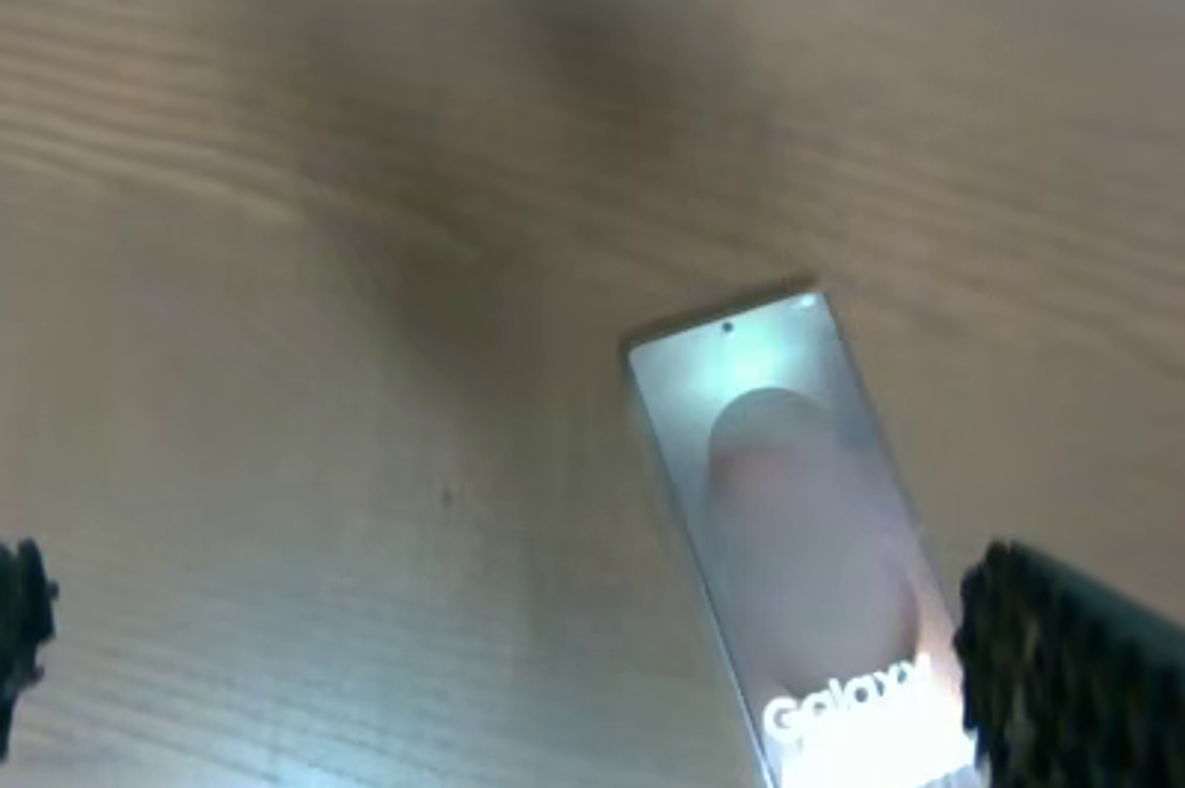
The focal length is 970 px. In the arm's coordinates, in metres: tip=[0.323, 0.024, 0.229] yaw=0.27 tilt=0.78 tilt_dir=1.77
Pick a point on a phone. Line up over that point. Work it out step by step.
Phone: pixel (830, 611)
Going straight down, the gripper lands at: (452, 584)
Error right in the image ~ 0.123 m
Error up in the image ~ -0.007 m
Image right, in the arm's axes = (cos(yaw), sin(yaw)) = (cos(0.27), sin(0.27)) = (0.964, 0.267)
Image up, in the arm's axes = (-sin(yaw), cos(yaw)) = (-0.267, 0.964)
Move = error right * image right + error up * image up = 0.123 * (0.964, 0.267) + (-0.007) * (-0.267, 0.964) = (0.120, 0.026) m
Goal = tip + move = (0.323, 0.024) + (0.120, 0.026) = (0.443, 0.050) m
Distance to move = sqrt(0.120**2 + 0.026**2) = 0.123 m
Already lined up (within 0.02 m)? 0.123 >= 0.02, so no
